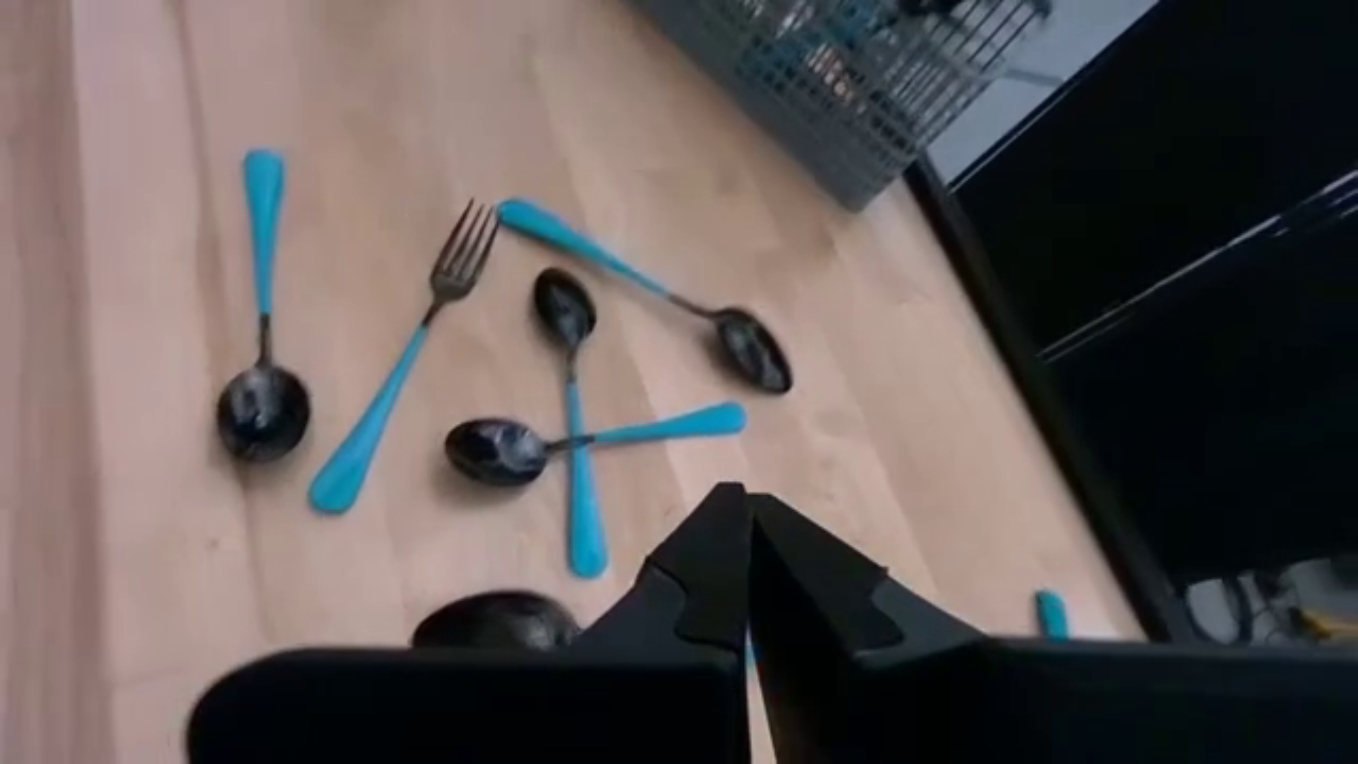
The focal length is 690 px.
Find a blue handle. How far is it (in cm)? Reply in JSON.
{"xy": [262, 166], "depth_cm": 33.8}
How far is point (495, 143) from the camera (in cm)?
40.9
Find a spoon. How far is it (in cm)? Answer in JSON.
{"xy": [266, 402], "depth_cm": 27.5}
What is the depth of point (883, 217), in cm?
53.8
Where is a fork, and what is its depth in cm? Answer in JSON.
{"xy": [463, 253], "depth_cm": 36.4}
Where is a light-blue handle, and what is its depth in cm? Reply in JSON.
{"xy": [336, 484], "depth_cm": 28.7}
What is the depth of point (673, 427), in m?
0.37
